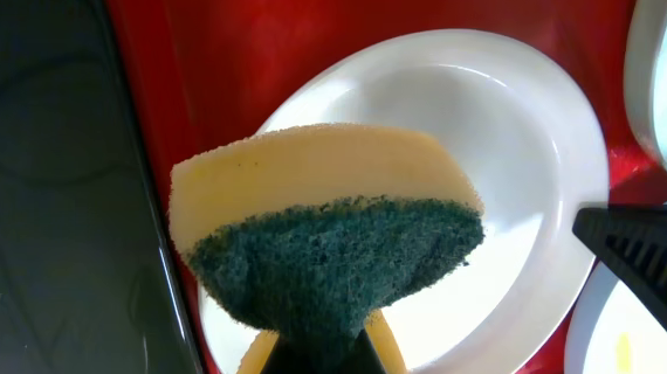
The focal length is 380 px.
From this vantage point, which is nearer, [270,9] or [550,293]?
[270,9]

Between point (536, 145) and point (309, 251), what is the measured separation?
0.492 feet

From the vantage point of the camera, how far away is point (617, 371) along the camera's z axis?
0.242 meters

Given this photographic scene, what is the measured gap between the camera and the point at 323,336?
73mm

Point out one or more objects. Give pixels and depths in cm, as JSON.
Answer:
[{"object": "white plate", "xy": [514, 152], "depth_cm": 17.4}, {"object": "sponge", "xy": [327, 221], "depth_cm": 6.4}]

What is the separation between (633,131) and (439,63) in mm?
120

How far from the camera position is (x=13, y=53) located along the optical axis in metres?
0.112

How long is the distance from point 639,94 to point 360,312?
183 mm

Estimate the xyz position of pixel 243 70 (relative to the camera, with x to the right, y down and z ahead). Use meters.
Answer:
(-0.031, -0.040, 0.131)

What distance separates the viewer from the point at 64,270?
13.6 centimetres

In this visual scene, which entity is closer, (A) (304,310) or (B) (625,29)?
(A) (304,310)

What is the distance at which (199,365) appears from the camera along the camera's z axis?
16.4cm

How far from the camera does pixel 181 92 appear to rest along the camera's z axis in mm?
128

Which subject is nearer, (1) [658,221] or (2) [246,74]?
(2) [246,74]

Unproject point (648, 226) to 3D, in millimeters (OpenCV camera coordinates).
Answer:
(131, 16, 158)

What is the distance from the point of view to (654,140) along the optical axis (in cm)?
18.1

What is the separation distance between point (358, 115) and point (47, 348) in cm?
15.0

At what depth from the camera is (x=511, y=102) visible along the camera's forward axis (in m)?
0.163
